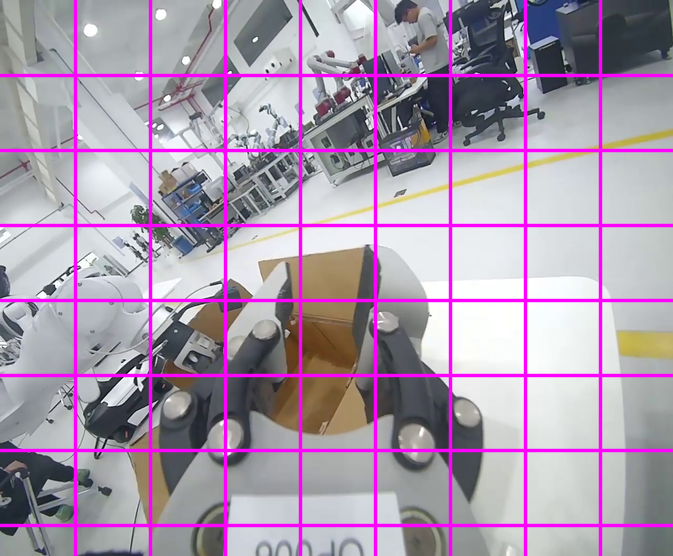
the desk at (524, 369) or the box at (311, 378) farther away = The box.
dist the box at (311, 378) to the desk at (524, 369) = 1.4 feet.
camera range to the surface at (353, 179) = 12.1 feet.
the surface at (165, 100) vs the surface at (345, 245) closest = The surface at (345, 245).
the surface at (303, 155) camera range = 17.9 feet.
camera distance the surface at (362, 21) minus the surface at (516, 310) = 12.4 feet.
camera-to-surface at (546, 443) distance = 0.9 feet.
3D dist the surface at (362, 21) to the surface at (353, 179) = 10.2 feet.
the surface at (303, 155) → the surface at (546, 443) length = 19.3 feet.
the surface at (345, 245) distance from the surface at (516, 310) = 6.4 feet.
